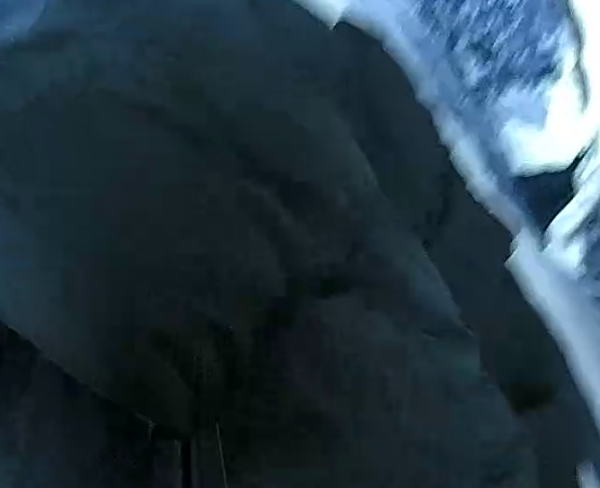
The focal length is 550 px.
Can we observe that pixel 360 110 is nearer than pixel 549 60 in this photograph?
Yes

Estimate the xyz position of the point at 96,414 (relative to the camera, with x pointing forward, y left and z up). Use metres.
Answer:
(0.136, 0.054, -0.046)

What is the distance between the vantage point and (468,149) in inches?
22.74

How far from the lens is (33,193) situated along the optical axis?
0.462ft

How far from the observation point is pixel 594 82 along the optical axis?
2.077 ft

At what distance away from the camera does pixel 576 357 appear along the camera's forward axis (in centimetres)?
64.2

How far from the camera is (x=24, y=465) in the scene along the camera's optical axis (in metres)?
0.118

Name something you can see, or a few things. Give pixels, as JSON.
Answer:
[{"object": "dark puffy jacket", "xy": [141, 217]}]

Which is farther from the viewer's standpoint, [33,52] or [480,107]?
[480,107]

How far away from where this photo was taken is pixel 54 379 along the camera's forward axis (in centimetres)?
13.3

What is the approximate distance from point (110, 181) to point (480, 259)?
11.89 inches

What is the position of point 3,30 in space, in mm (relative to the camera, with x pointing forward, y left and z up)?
(224, 135, 107)

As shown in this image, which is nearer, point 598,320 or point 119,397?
point 119,397

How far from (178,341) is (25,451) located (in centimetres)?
5.2

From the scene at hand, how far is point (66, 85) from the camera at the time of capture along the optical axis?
0.163 metres

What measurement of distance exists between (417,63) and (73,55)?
0.470 metres

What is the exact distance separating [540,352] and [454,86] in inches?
13.42

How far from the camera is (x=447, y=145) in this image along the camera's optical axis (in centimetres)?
37.8
